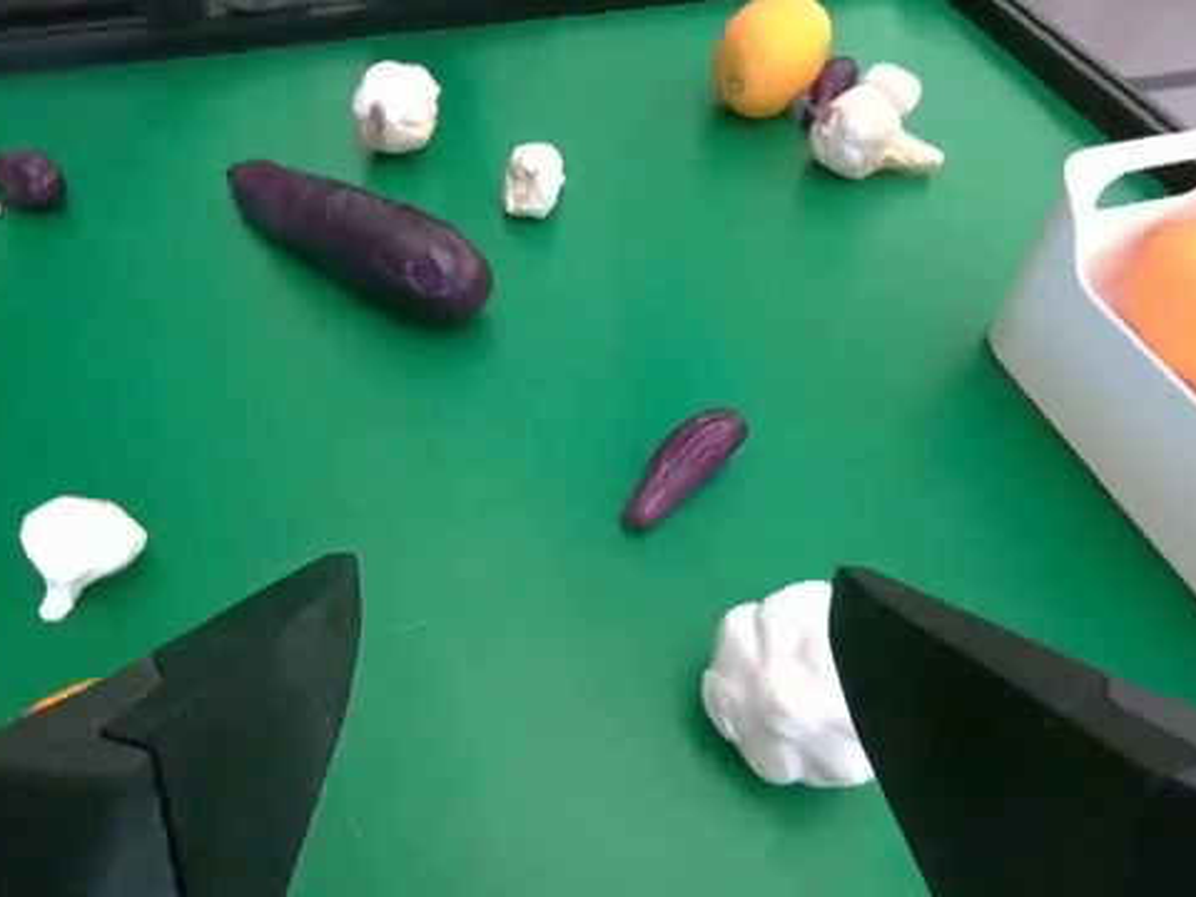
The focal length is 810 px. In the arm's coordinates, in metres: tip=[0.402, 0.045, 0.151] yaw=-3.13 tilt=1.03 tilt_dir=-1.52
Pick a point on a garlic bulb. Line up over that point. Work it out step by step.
Garlic bulb: pixel (788, 686)
Where the gripper would land: (595, 850)
Error right in the image ~ 0.052 m
Error up in the image ~ 0.032 m
Image right, in the arm's axes = (cos(yaw), sin(yaw)) = (cos(-3.13), sin(-3.13)) = (-1.000, -0.012)
Image up, in the arm's axes = (-sin(yaw), cos(yaw)) = (0.012, -1.000)
Move = error right * image right + error up * image up = 0.052 * (-1.000, -0.012) + 0.032 * (0.012, -1.000) = (-0.052, -0.033) m
Target = tip + move = (0.402, 0.045) + (-0.052, -0.033) = (0.350, 0.012) m
Length of the move = sqrt((-0.052)**2 + (-0.033)**2) = 0.062 m
Lined up before moving (within 0.02 m)? 0.062 >= 0.02, so no
